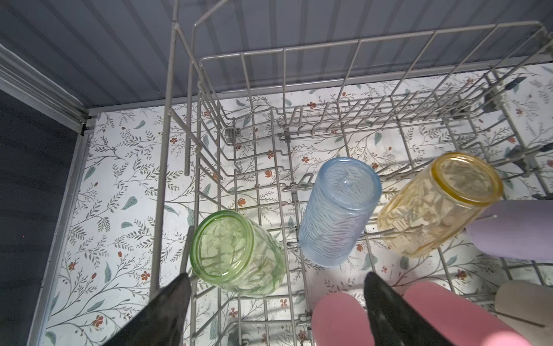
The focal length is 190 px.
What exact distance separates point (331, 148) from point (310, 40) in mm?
207

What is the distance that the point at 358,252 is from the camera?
1.114 feet

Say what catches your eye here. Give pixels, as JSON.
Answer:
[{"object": "beige cup", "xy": [527, 302]}, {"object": "ribbed green cup", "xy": [238, 255]}, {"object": "lavender cup", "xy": [515, 230]}]

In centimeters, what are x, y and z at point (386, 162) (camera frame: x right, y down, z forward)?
(22.1, -1.9, 38.9)

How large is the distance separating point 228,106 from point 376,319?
1.445ft

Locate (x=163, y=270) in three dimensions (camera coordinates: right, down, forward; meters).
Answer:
(-0.198, 0.160, 0.339)

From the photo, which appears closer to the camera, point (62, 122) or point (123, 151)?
point (123, 151)

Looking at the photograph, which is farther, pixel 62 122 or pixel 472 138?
pixel 62 122

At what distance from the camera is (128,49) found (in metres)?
0.365

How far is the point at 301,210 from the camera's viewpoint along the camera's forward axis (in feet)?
1.198

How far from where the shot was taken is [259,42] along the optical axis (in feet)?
1.254

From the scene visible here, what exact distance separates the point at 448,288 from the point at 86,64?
765 millimetres

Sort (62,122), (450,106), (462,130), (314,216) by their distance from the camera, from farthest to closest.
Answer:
1. (62,122)
2. (462,130)
3. (450,106)
4. (314,216)

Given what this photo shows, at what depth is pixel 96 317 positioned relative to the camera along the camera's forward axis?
32.0cm

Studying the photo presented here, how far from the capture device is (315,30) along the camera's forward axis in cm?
37.2

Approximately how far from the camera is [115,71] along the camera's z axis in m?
0.403

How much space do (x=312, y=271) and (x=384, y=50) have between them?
18.00 inches

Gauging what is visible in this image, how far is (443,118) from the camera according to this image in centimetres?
36.7
